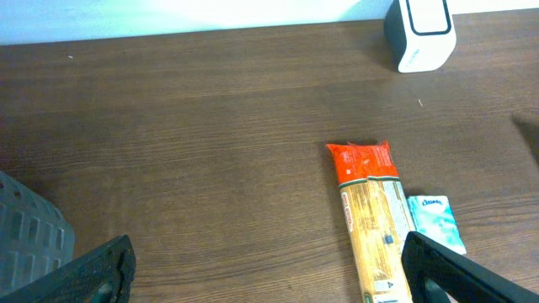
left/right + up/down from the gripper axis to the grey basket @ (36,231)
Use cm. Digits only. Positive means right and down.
[-22.3, 11.0]
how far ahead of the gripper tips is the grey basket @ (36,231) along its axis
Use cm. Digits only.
12.7
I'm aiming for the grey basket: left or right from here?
left
